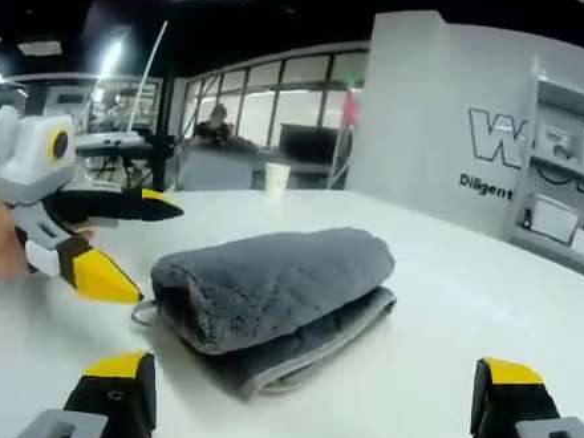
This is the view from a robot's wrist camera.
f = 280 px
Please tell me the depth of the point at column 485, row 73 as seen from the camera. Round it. 1.9 meters.
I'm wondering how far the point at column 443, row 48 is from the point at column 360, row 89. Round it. 1.4 meters.
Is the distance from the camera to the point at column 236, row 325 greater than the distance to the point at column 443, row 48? No.
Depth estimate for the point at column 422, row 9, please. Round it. 2.1 meters.
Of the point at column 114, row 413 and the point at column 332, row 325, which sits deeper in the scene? The point at column 332, row 325.
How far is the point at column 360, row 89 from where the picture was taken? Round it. 3.4 meters.
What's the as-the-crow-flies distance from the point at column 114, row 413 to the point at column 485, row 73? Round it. 3.0 meters.
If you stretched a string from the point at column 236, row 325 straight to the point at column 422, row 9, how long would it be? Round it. 3.3 meters.
